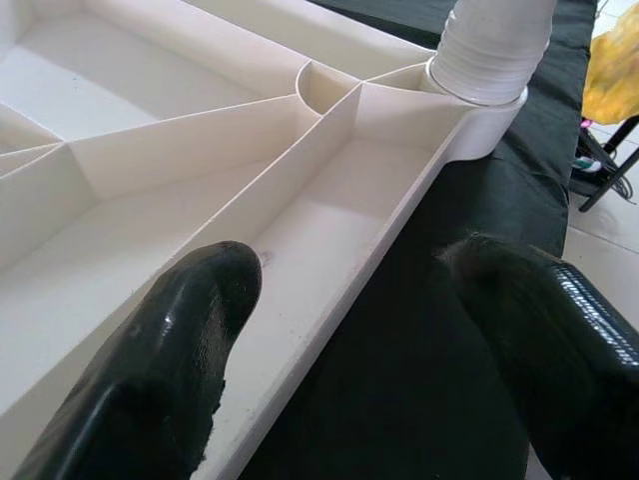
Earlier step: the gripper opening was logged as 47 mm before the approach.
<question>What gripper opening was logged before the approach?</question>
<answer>The logged gripper opening was 47 mm.</answer>
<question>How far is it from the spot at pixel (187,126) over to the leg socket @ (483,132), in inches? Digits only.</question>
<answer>6.8</answer>
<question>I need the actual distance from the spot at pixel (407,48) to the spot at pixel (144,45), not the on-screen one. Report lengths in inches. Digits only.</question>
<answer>7.6</answer>
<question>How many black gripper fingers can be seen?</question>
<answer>Two</answer>
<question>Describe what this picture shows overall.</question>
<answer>A white plastic piece divided by raised ribs lies on a surface covered in dark cloth, with a ridged white cylinder standing in its corner. Dark gripper fingers reach in from the bottom of the view. Part of a pale floor and something yellow show at the right edge.</answer>
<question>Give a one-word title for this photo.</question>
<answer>Assembly</answer>
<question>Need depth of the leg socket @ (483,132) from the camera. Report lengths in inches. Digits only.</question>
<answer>9.8</answer>
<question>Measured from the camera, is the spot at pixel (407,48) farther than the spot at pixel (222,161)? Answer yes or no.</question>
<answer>yes</answer>
